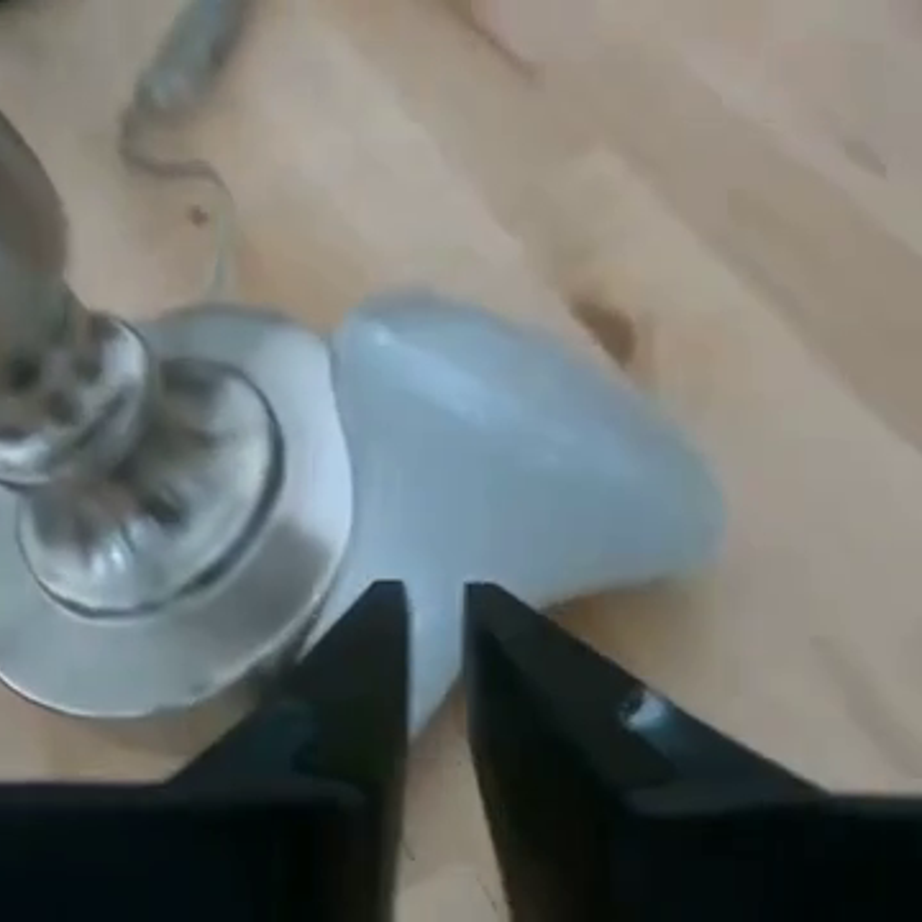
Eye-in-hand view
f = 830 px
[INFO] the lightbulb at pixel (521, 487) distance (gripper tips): 64mm.
